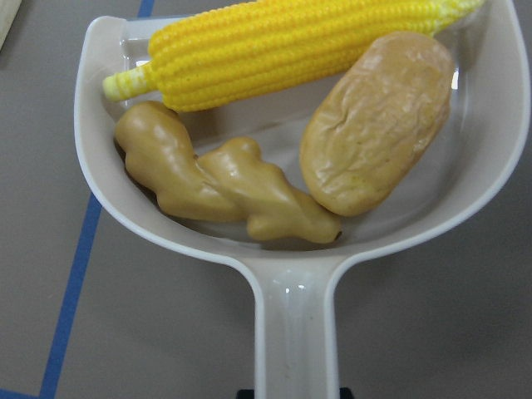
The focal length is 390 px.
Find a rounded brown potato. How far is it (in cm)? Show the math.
Position in the image: (376, 124)
Endpoints: (314, 197), (441, 45)
Apparent span = √((441 - 314)² + (197 - 45)²) = 198 px
Physical span ≈ 8.7 cm
Distance from the camera = focal length · physical span / apparent span = 390 · 8.7 / 198 = 17.1 cm
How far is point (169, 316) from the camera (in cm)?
23.4
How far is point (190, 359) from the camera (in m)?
0.227
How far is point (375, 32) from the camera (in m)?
0.185
